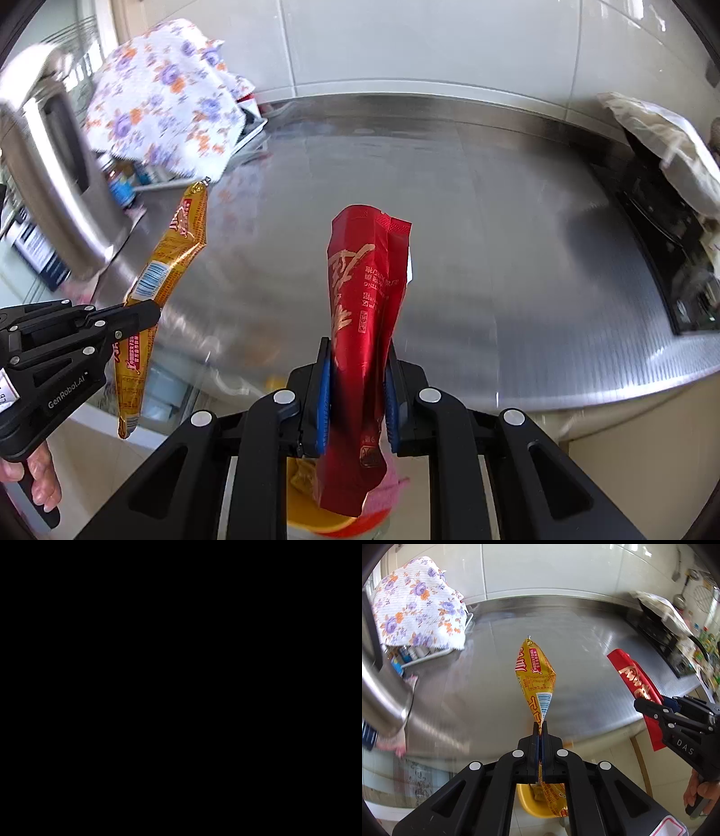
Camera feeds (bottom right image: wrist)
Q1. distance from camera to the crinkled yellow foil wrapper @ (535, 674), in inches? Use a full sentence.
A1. From the viewpoint of this photo, the crinkled yellow foil wrapper @ (535, 674) is 5.2 in away.

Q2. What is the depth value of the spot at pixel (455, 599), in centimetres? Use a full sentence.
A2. The range from the camera to the spot at pixel (455, 599) is 28.3 cm.

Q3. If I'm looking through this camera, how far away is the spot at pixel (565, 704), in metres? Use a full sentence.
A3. The depth of the spot at pixel (565, 704) is 0.222 m.

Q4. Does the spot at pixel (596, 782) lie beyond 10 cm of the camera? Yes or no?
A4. No.

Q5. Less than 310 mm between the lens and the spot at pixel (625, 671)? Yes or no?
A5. Yes.

